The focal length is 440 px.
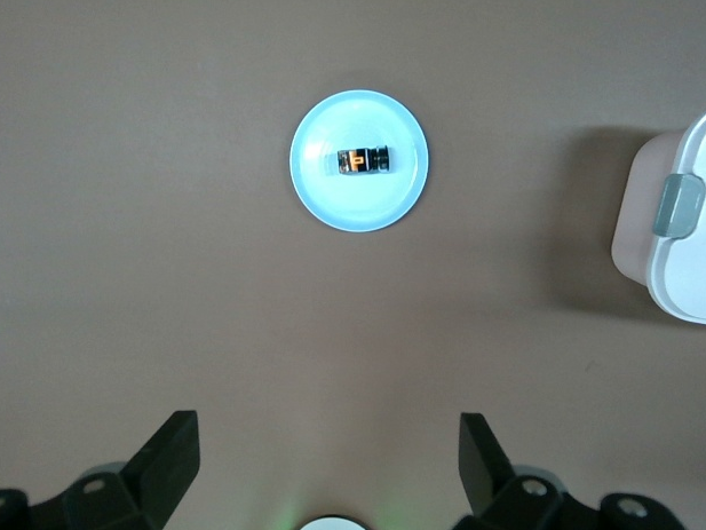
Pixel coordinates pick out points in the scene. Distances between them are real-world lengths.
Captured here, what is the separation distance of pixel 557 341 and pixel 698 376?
215 mm

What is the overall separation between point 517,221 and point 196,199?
1.488 feet

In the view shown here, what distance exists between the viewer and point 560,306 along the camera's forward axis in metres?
0.63

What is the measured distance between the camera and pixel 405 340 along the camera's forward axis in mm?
655

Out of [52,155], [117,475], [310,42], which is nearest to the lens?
[117,475]

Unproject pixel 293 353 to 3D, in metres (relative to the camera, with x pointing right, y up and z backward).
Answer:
(-0.089, -0.133, -0.668)

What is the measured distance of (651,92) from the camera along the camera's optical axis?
573 millimetres

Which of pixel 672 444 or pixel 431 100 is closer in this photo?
pixel 431 100

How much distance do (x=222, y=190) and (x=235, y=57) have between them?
0.18m

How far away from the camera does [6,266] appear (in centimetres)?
66.6

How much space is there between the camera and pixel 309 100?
1.969 feet

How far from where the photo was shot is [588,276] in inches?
24.50

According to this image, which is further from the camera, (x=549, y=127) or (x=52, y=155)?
(x=52, y=155)

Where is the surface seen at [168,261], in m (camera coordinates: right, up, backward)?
(-0.270, 0.005, -0.652)

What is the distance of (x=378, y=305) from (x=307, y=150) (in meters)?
0.24

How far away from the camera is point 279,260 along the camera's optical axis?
2.109 feet

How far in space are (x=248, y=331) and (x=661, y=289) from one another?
20.91 inches

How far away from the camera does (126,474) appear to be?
116mm

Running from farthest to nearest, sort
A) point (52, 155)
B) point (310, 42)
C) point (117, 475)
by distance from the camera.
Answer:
point (52, 155), point (310, 42), point (117, 475)

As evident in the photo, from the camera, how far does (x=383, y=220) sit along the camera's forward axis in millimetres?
611

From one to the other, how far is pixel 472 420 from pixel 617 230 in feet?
1.85

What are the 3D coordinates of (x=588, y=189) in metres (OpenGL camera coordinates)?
(0.322, 0.103, -0.600)

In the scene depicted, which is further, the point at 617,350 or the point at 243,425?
the point at 243,425
